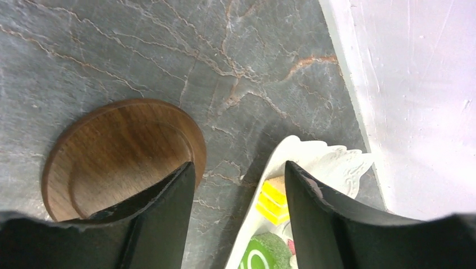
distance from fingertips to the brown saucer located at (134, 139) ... 61 mm
